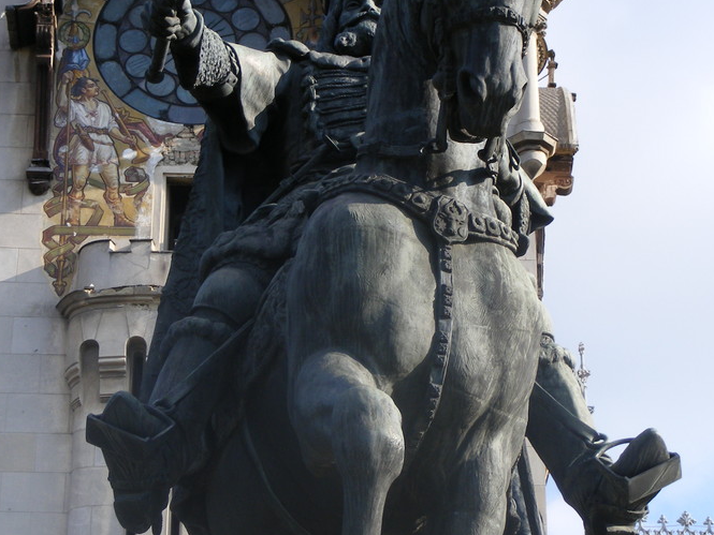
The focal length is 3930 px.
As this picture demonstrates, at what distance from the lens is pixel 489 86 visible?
1012 centimetres

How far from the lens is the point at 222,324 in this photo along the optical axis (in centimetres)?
1209

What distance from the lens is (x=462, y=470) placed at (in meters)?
10.7

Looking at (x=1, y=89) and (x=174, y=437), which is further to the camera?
(x=1, y=89)

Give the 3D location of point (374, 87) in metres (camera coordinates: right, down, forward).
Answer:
(0.05, -0.53, 11.54)

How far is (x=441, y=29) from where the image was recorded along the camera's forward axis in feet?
35.0

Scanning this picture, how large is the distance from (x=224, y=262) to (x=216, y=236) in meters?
1.17

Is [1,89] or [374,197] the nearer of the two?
[374,197]

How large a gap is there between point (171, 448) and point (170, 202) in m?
37.1

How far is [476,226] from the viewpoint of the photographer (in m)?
11.0

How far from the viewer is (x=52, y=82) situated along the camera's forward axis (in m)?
48.9

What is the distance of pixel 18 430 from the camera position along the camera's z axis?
4571 centimetres

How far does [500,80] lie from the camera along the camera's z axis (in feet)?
33.1

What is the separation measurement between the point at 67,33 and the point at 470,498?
4007 centimetres

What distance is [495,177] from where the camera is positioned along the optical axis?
38.0 ft

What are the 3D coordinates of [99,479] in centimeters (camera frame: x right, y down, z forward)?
(-292, 241, 4456)

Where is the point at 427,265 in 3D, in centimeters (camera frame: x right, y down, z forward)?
(19, -1, 1077)

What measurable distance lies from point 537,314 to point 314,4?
130 ft

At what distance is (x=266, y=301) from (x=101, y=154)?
37.2 meters

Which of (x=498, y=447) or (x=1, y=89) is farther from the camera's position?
(x=1, y=89)

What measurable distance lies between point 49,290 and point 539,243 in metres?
6.37
